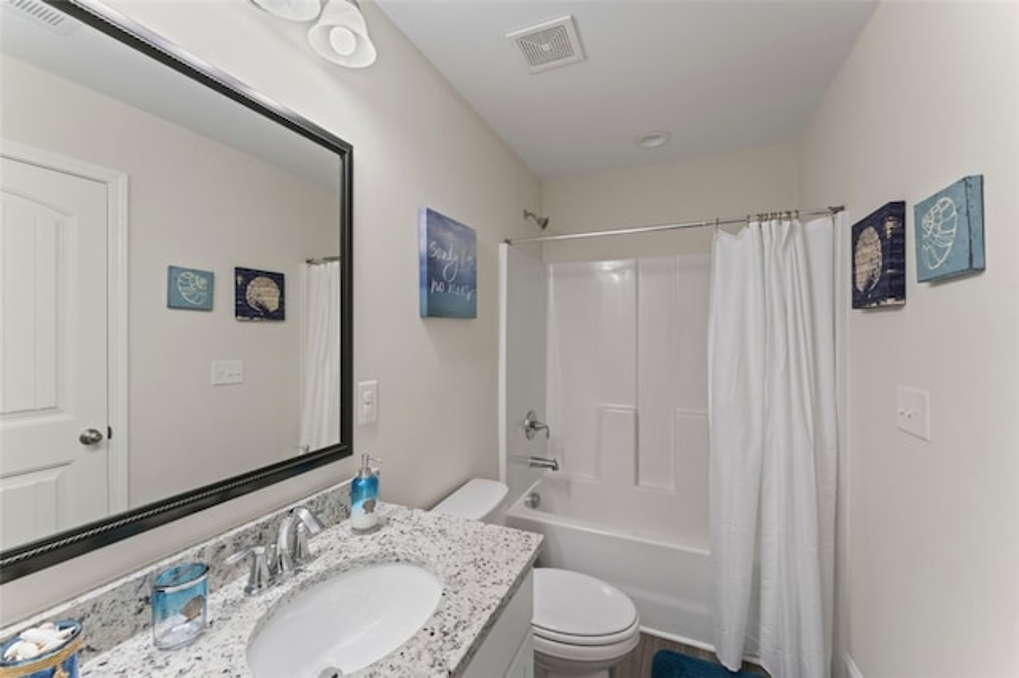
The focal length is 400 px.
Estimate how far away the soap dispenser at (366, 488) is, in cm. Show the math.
Endpoints: (365, 453), (364, 532)
True size ≈ 21.5 cm
Size in pixels = √((365 − 364)² + (532 − 453)²) = 79 px
Distance from the camera = focal length × true size / size in pixels = 400 × 21.5 / 79 = 108.9 cm
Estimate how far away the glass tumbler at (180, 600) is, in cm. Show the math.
Endpoints: (181, 563), (179, 648)
True size ≈ 14.5 cm
Size in pixels = √((181 − 179)² + (648 − 563)²) = 85 px
Distance from the camera = focal length × true size / size in pixels = 400 × 14.5 / 85 = 68.2 cm
